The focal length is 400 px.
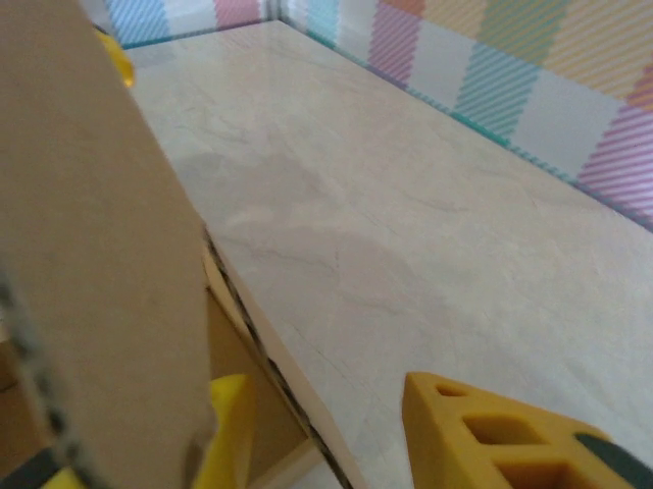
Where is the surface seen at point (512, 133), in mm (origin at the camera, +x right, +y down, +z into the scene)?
(224, -132, 468)

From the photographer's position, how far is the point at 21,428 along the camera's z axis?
0.754 ft

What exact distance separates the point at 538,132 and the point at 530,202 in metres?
0.109

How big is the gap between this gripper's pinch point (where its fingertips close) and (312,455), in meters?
0.155

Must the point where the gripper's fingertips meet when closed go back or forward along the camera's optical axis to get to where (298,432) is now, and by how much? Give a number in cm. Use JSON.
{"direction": "forward", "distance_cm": 14.1}

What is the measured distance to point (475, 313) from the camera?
295 mm

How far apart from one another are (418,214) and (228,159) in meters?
0.202

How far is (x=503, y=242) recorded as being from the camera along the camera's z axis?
34.6 cm

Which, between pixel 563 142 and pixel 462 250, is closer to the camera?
pixel 462 250

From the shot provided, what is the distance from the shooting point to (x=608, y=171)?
0.399m

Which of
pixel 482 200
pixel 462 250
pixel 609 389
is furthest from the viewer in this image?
pixel 482 200

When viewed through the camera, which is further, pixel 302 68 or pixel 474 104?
pixel 302 68

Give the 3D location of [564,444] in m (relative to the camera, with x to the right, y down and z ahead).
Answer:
(0.037, 0.030, 0.060)

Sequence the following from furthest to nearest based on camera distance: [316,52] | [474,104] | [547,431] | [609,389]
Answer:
[316,52] > [474,104] > [609,389] > [547,431]

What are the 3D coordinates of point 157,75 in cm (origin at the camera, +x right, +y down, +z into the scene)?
(-22.5, -23.4, 54.6)

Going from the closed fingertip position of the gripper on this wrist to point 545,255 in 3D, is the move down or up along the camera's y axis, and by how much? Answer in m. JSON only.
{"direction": "up", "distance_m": 0.027}

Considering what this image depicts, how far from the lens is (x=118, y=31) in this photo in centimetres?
63.4

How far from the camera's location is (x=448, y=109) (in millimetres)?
529

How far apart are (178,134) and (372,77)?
0.934ft

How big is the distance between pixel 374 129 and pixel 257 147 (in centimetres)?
13.9

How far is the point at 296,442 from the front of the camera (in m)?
0.230

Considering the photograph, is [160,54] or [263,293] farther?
[160,54]

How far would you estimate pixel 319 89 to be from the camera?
1.750ft

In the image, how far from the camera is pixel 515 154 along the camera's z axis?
1.557 ft

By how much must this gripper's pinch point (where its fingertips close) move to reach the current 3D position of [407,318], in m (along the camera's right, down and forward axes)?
(0.061, 0.017, 0.197)

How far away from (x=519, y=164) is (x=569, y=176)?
0.058 m

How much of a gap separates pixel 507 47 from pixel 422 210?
22.2 cm
